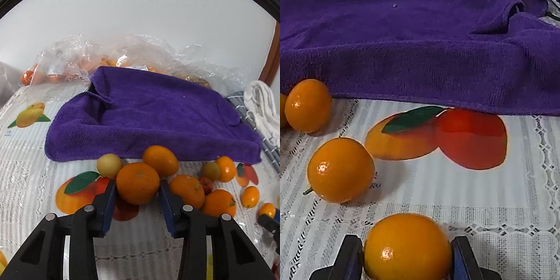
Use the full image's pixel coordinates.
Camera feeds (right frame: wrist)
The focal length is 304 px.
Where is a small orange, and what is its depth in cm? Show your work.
Location: (406, 253)
Opposite edges: (363, 254), (451, 254)
Size in pixels = 451 - 363 = 88 px
Actual size ≈ 3.2 cm
Distance = focal length × actual size / size in pixels = 304 × 3.2 / 88 = 11.1 cm
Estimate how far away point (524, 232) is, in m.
0.130
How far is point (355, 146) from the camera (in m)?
0.144
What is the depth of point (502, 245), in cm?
12.8
